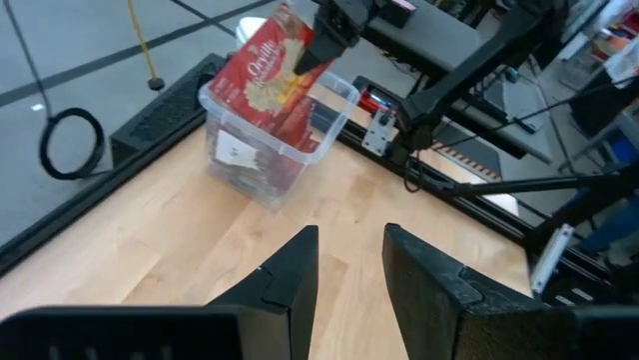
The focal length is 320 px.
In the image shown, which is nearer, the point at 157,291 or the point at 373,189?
the point at 157,291

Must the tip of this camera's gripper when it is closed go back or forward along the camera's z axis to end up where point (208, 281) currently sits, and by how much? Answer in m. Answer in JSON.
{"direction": "forward", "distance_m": 0.307}

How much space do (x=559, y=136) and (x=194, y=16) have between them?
3929 mm

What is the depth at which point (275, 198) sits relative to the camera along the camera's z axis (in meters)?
0.52

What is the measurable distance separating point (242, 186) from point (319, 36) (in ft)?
0.83

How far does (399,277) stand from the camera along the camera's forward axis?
8.4 cm

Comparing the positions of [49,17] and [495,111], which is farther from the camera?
[49,17]

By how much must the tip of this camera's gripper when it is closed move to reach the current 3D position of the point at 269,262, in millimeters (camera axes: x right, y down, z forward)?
(-22, -1, -35)

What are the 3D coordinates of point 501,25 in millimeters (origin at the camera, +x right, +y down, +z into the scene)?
(316, -277, 563)

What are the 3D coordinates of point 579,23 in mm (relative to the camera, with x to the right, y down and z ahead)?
(4231, -2619, 5254)

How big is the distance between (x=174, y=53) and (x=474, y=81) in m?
2.05

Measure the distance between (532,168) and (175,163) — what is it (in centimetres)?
318.2

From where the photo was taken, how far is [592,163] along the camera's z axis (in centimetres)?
333.2

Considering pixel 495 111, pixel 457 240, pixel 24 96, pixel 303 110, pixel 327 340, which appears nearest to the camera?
pixel 327 340

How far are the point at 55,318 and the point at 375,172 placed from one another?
2.238 ft

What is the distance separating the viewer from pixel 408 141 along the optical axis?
0.69m

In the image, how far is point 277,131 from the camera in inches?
18.99

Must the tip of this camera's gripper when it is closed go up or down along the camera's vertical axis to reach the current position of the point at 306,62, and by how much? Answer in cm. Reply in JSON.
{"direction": "up", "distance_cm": 18.4}

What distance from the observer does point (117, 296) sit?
36.6cm

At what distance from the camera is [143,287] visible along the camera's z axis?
15.07 inches

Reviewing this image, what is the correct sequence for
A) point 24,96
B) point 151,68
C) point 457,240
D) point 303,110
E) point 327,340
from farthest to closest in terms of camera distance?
1. point 151,68
2. point 24,96
3. point 457,240
4. point 303,110
5. point 327,340

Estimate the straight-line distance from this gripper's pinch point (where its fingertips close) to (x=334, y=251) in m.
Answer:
0.42

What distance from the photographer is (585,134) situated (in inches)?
136.22

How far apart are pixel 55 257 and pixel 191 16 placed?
2614 mm

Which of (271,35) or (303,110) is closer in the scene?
(271,35)

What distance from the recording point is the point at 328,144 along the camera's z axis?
1.497 feet

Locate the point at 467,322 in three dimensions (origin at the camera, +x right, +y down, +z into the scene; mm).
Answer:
(24, 23, 53)
